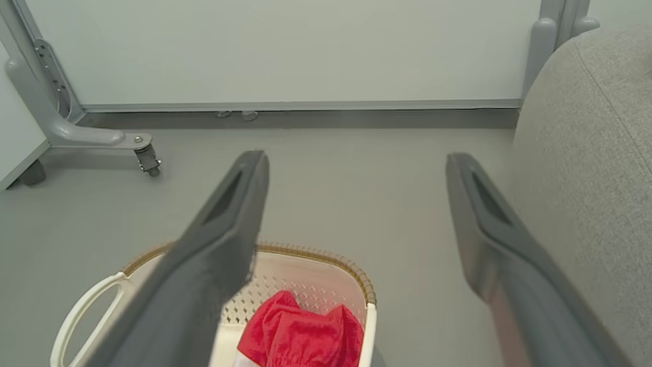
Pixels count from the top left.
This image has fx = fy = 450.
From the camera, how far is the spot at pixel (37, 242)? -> Looks like 80.9 cm.
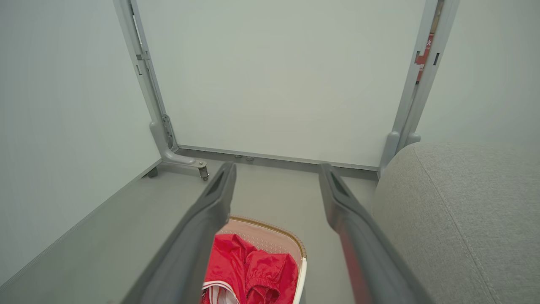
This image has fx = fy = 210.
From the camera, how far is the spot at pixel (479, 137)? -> Looks like 65.7 cm.
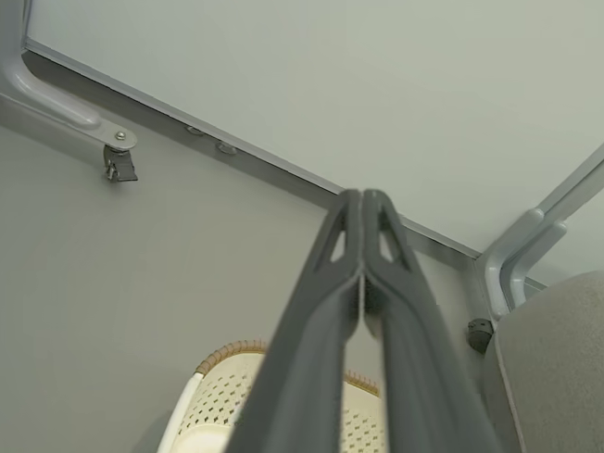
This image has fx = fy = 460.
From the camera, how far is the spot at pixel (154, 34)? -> Looks like 70.0 cm.
